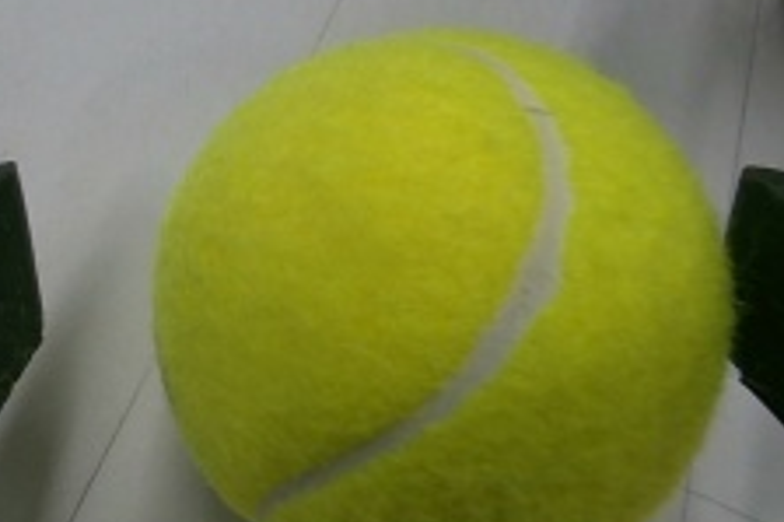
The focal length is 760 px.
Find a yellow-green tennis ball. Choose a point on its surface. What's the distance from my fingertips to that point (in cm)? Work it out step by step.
Where the fingertips would meet: at (358, 233), depth ≈ 10.8 cm
Yellow-green tennis ball: at (446, 292), depth ≈ 6.3 cm
Ahead = object depth - fingertip depth = 6.3 - 10.8 = -4.5 cm
Right of the fingertips ≈ 0.5 cm
Down from the fingertips ≈ 0.7 cm
Straight-line distance = sqrt(ahead^2 + right^2 + down^2) = sqrt((-4.5)^2 + 0.5^2 + 0.7^2) = 4.6 cm
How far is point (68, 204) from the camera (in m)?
0.122
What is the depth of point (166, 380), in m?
0.081
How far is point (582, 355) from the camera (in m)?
0.063
